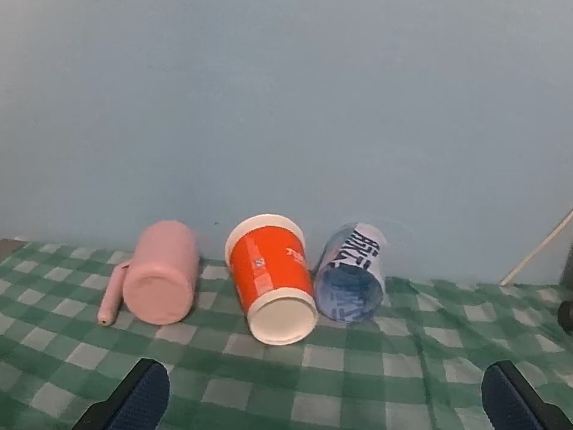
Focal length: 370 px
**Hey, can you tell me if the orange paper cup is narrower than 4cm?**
no

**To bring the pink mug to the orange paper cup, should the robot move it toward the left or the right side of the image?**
right

